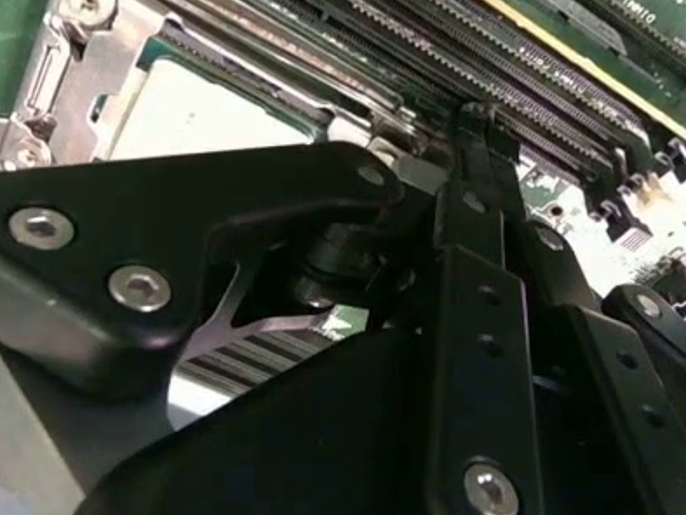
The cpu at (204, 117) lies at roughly 153 mm from the camera.
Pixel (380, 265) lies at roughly 114 mm from the camera.
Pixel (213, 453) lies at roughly 68 mm from the camera.
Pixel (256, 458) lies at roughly 69 mm from the camera.
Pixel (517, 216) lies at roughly 127 mm from the camera.
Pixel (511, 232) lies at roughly 122 mm from the camera.
